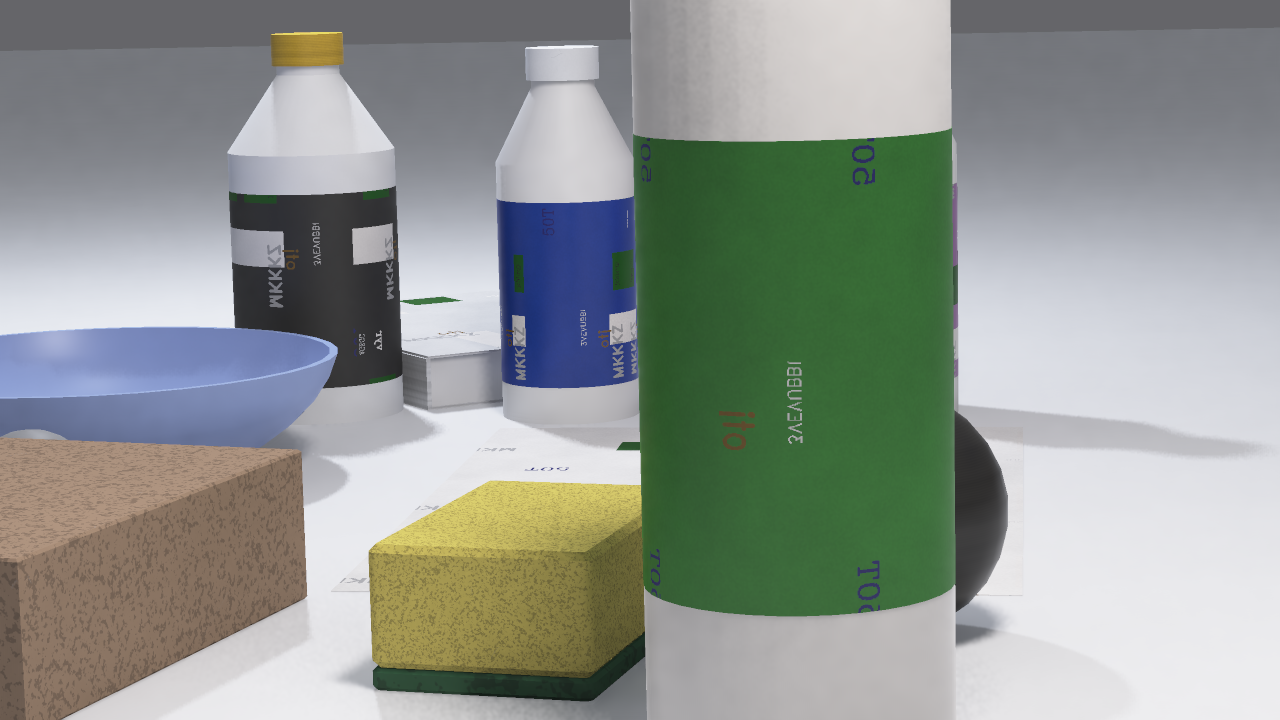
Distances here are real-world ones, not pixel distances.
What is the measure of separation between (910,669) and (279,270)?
565mm

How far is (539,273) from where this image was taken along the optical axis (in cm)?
119.2

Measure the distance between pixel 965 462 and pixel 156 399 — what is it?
1.115ft

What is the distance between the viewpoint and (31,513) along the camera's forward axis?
2.611 ft

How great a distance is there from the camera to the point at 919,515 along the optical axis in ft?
2.264

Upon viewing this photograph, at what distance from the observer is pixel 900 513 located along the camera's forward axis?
68.6cm

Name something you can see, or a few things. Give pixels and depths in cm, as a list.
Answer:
- bottle (320,228): 120.2 cm

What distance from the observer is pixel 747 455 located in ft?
2.227

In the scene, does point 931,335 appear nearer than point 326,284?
Yes

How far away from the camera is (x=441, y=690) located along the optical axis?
2.546 ft

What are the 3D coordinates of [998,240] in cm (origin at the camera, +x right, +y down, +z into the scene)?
(22.6, -7.5, 185.8)

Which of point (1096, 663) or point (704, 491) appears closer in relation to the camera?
point (704, 491)

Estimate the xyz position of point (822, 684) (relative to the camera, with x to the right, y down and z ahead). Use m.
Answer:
(0.042, 0.075, 0.685)

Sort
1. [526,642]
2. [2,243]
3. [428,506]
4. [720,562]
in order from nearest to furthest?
[720,562] → [526,642] → [428,506] → [2,243]

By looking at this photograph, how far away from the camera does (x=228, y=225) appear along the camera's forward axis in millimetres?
2074

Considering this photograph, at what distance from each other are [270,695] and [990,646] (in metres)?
0.198

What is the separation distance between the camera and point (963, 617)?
84.9cm

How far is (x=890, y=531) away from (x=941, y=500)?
0.064ft
